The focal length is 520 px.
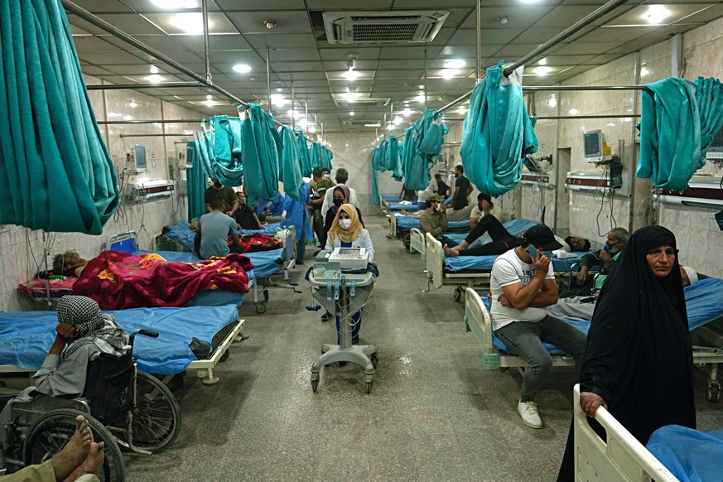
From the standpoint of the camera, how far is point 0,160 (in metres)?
1.69

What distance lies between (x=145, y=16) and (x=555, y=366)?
476 cm

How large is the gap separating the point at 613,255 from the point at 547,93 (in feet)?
17.4

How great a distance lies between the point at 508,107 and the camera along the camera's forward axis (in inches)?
139

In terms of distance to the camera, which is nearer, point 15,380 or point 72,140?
point 72,140

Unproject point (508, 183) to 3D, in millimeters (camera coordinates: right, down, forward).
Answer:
(1015, -399, 3584)

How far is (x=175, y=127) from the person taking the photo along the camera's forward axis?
11375 mm

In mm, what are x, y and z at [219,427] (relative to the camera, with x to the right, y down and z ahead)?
(-985, 1299, 3602)

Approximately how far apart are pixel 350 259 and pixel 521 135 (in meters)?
1.61

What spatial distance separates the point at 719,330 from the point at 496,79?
265cm

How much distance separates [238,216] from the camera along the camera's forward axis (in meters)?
9.25

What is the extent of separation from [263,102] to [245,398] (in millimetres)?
7990

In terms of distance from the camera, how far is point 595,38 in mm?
5941

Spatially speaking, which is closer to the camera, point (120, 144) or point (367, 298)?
point (367, 298)

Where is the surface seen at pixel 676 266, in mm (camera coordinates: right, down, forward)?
(1432, 115, 2355)

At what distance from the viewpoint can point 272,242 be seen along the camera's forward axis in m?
7.30

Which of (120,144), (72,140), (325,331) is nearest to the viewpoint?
(72,140)

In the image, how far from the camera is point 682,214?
575cm

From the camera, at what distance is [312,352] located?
4.98m

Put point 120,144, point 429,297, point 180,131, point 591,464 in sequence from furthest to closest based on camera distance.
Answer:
point 180,131 > point 120,144 > point 429,297 > point 591,464

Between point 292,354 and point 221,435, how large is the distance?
146 centimetres

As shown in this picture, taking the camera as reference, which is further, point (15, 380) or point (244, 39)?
point (244, 39)

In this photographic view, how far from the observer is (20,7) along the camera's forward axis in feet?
5.50
